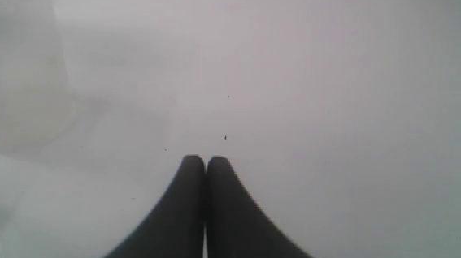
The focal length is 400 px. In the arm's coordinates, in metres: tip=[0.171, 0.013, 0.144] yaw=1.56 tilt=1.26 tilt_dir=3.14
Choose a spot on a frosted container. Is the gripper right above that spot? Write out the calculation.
Frosted container: at (2, 50)
Where the gripper would land: below the image
Error right in the image: about -0.130 m
Error up in the image: about 0.149 m
Image right, in the arm's axes = (cos(yaw), sin(yaw)) = (cos(1.56), sin(1.56)) = (0.011, 1.000)
Image up, in the arm's axes = (-sin(yaw), cos(yaw)) = (-1.000, 0.011)
Move = error right * image right + error up * image up = -0.130 * (0.011, 1.000) + 0.149 * (-1.000, 0.011) = (-0.150, -0.128) m
New position = tip + move = (0.171, 0.013) + (-0.150, -0.128) = (0.021, -0.115) m
Distance to move = sqrt((-0.150)^2 + (-0.128)^2) = 0.197 m
Lined up (within 0.02 m)? 0.197 >= 0.02, so no
